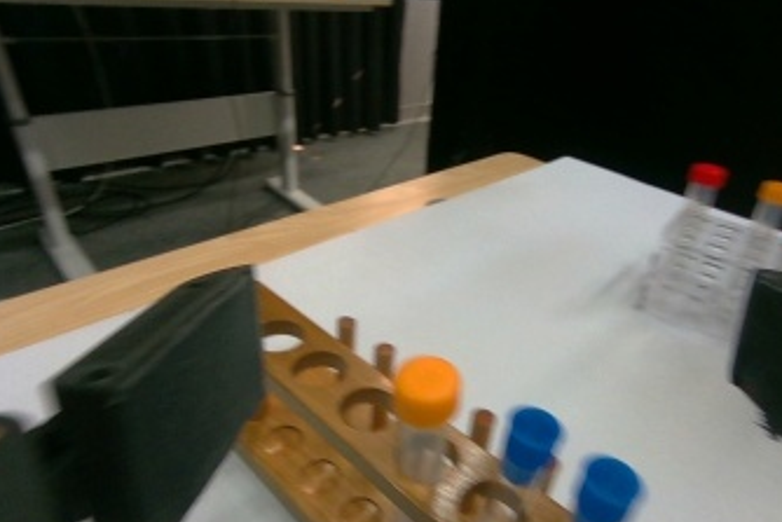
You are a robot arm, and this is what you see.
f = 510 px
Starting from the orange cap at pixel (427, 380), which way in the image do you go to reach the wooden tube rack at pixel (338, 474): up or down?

down

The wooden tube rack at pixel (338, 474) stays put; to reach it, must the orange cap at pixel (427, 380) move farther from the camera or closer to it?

farther

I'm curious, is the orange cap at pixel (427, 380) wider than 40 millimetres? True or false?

false

